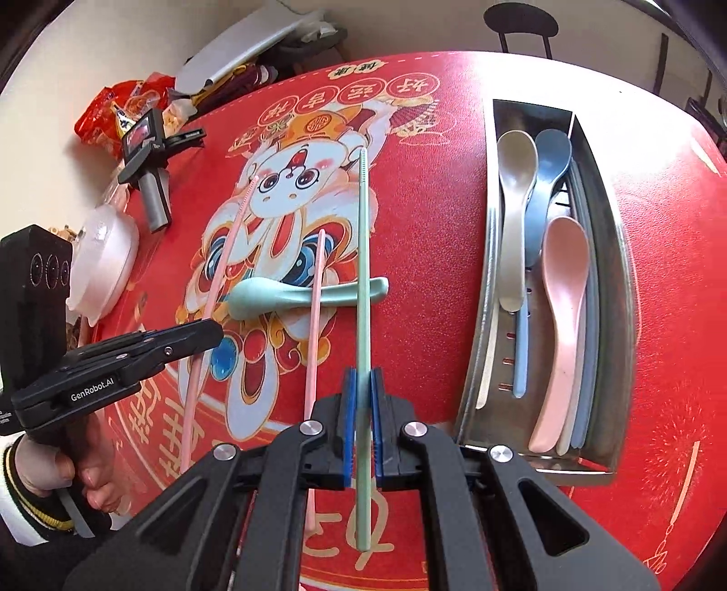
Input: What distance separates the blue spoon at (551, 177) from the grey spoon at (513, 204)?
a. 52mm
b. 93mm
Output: a
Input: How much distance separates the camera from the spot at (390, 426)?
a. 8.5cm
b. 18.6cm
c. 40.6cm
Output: a
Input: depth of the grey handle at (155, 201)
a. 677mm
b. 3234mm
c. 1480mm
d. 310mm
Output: d
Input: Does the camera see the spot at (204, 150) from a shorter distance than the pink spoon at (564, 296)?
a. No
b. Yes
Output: a
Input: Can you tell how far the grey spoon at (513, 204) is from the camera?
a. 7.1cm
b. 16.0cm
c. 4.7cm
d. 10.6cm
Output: b
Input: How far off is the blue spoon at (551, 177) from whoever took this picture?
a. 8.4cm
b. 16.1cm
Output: b
